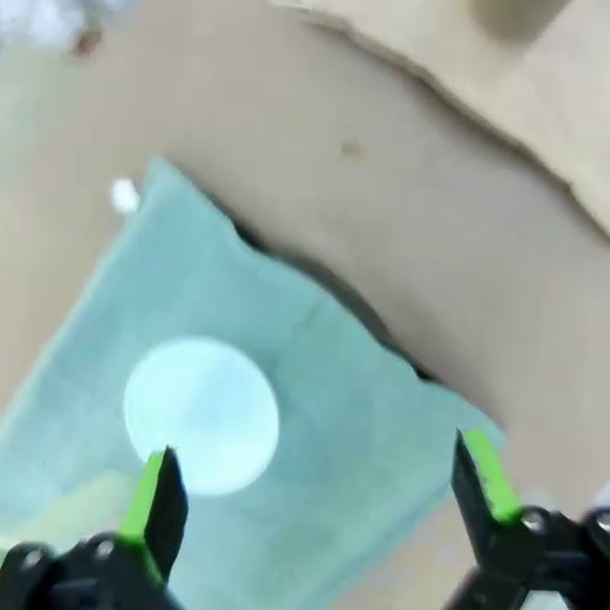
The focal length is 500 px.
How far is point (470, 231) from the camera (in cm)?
35.3
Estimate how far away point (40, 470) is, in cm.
41.7
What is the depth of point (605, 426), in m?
0.35
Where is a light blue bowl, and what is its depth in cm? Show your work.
Position in the image: (199, 412)
Edge pixels: (136, 366), (270, 462)
Size in pixels = sqrt((270 - 136)^2 + (462 - 366)^2) = 165 px
Actual size: about 11.7 cm
Depth = focal length * actual size / size in pixels = 500 * 11.7 / 165 = 35.5 cm
